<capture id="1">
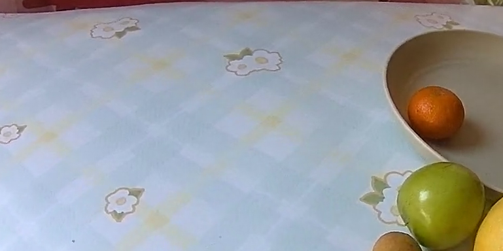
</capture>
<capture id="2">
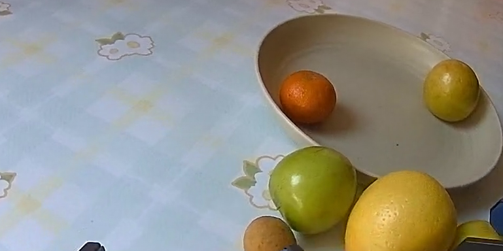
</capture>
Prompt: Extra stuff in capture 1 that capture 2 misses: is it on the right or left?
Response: Left

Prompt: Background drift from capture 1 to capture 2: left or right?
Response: Left

